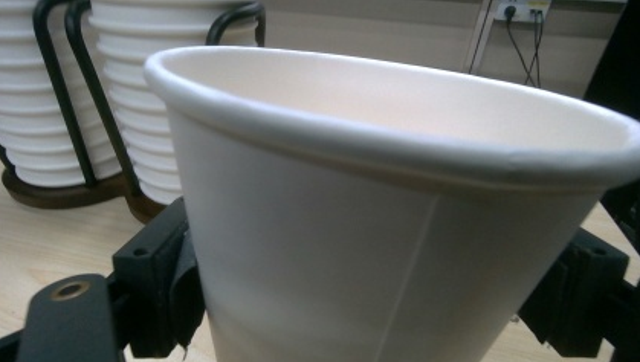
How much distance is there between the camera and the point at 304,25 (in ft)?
4.996

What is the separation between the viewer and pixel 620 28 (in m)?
0.942

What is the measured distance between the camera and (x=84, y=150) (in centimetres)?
21.8

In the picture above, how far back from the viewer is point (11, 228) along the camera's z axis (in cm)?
21.6

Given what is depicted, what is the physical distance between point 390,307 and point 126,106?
0.610 feet

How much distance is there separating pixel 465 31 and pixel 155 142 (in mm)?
1506

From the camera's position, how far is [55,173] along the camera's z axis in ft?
0.739

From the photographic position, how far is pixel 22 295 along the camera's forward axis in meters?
0.175

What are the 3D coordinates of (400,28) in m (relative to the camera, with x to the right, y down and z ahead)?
(0.350, -0.661, 1.433)

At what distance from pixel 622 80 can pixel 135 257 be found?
1371mm

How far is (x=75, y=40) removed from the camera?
0.558ft

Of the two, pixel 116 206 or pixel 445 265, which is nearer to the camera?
pixel 445 265

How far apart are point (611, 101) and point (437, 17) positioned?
0.693 m

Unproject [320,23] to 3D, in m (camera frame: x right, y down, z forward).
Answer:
(0.000, -0.714, 1.503)

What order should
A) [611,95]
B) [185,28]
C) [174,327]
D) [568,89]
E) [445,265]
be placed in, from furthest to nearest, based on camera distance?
[568,89] > [611,95] > [185,28] > [174,327] > [445,265]

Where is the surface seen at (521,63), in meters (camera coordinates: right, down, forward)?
(0.836, -0.488, 1.372)

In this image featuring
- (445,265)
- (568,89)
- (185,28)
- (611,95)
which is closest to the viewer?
(445,265)

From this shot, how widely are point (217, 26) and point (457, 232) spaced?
155 mm

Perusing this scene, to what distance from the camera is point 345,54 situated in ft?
5.096

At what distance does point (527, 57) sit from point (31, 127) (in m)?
1.602

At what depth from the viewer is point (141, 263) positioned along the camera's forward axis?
0.062 metres

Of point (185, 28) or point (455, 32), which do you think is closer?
point (185, 28)

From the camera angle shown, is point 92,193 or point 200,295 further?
point 92,193
